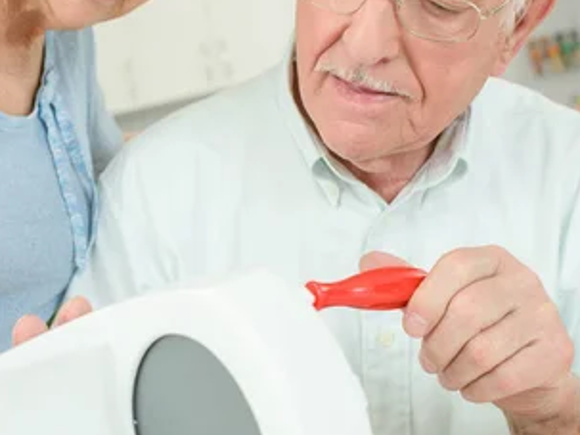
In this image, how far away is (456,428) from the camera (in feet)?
3.54

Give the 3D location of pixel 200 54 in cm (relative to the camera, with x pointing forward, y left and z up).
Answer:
(480, 44, 80)

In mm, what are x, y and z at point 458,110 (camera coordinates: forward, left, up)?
(1133, -188, 121)

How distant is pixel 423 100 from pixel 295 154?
18 centimetres

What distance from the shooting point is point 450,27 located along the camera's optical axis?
1077 mm

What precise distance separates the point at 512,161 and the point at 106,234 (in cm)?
49

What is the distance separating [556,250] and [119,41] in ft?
13.0

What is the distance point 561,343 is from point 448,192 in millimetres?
382

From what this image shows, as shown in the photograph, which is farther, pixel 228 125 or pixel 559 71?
pixel 559 71

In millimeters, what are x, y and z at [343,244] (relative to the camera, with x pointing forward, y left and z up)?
(1139, -60, -30)

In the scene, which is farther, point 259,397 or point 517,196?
point 517,196

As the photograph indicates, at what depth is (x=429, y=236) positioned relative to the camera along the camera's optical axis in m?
1.15

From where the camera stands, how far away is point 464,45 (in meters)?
1.09

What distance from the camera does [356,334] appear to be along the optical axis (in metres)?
1.08

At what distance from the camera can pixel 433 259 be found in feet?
3.75

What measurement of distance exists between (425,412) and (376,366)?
0.07 meters

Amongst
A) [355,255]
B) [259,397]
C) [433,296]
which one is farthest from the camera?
[355,255]

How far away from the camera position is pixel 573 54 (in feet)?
15.5

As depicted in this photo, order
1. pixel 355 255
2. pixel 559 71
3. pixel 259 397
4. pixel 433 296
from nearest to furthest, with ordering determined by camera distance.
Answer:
pixel 259 397 → pixel 433 296 → pixel 355 255 → pixel 559 71

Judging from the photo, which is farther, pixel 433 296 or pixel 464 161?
pixel 464 161

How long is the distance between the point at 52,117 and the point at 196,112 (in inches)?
7.7

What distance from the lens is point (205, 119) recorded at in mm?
1242

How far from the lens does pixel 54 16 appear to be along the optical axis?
108cm
